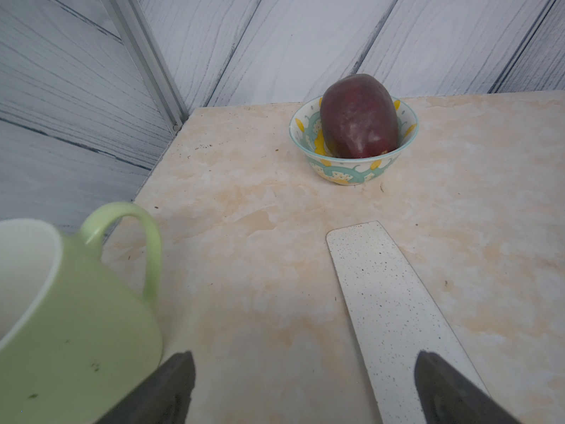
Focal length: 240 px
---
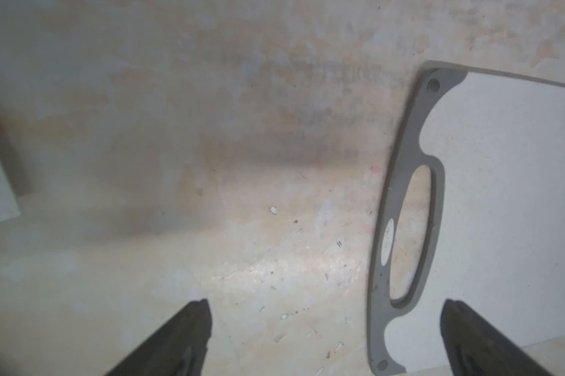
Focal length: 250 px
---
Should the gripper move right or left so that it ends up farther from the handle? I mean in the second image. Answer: left
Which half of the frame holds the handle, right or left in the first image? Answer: left
